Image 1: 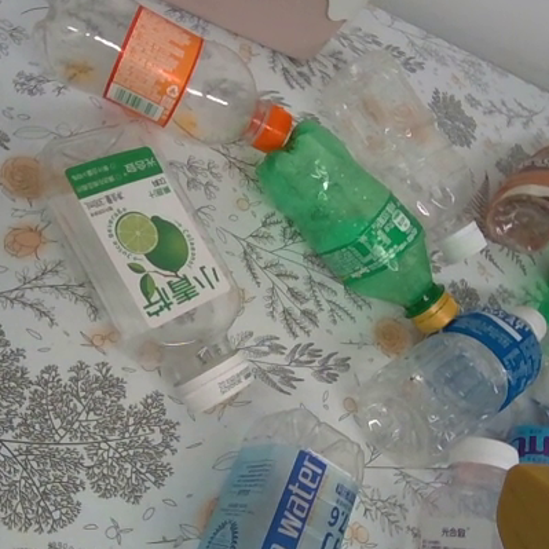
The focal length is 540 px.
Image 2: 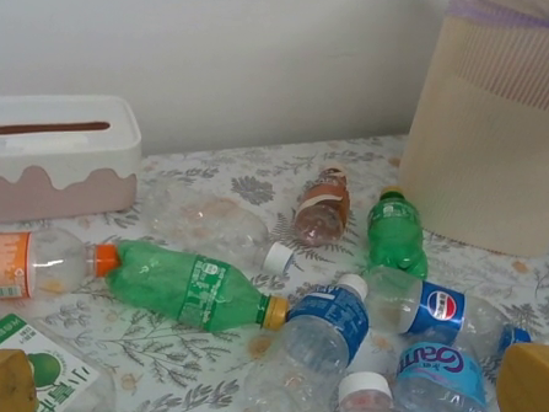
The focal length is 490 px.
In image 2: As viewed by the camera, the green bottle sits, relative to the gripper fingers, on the left.
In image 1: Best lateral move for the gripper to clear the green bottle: left.
